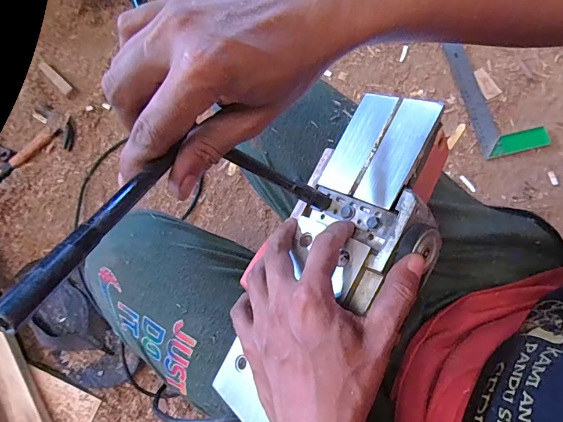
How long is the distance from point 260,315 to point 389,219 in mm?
118

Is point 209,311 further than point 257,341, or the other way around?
point 209,311

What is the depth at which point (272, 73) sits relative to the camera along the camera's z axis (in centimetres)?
19.1

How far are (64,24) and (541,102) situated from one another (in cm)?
107.1

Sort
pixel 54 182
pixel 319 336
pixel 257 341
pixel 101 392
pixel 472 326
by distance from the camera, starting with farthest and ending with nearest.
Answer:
pixel 54 182, pixel 101 392, pixel 472 326, pixel 257 341, pixel 319 336

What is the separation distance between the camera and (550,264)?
375mm

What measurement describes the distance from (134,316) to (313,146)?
0.24m

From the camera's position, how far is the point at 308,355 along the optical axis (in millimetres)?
237

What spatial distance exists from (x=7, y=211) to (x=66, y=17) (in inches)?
18.96

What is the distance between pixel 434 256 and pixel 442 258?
0.341 feet

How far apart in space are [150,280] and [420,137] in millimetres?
269

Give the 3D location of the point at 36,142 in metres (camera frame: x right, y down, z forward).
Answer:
(-0.510, -0.143, 0.813)

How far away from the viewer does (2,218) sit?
0.77 metres

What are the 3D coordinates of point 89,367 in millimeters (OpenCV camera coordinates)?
(-331, 270, 674)

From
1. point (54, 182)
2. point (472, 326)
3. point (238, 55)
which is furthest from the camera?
point (54, 182)

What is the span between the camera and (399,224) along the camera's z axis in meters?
0.28

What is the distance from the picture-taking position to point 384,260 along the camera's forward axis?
278 mm

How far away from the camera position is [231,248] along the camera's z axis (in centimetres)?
43.1

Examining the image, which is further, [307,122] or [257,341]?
[307,122]

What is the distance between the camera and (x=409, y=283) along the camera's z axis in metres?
0.25

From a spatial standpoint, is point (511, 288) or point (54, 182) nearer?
point (511, 288)

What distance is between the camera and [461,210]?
1.236 feet

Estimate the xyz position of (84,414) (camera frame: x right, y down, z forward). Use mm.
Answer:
(-330, 340, 654)
